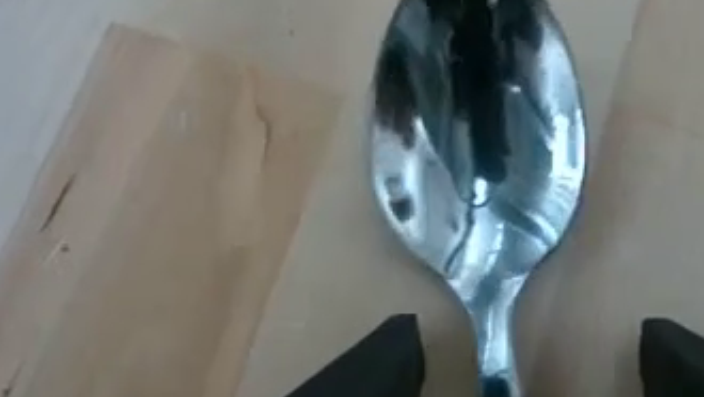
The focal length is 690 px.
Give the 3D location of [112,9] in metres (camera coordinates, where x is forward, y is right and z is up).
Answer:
(0.127, -0.040, 0.032)

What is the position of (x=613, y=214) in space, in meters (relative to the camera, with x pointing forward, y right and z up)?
(0.109, 0.043, -0.003)

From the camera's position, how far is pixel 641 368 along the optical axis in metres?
0.10

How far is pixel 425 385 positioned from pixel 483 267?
0.02 metres

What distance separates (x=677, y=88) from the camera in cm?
11.3

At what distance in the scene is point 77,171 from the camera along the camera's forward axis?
0.397ft

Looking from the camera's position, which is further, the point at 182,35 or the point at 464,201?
the point at 182,35

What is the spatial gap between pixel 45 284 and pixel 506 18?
8.3 centimetres

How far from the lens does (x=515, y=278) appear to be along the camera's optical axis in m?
0.10

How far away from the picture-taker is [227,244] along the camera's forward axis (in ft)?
0.38

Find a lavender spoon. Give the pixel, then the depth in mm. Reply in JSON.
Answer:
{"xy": [481, 156], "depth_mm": 101}

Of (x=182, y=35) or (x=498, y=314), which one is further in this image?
(x=182, y=35)

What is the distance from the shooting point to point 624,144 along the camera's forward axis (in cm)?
11.2

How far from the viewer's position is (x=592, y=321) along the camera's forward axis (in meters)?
0.11

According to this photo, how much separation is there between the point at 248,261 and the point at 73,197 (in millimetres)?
30

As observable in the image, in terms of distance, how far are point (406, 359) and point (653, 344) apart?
0.04 meters

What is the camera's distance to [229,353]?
0.366 feet
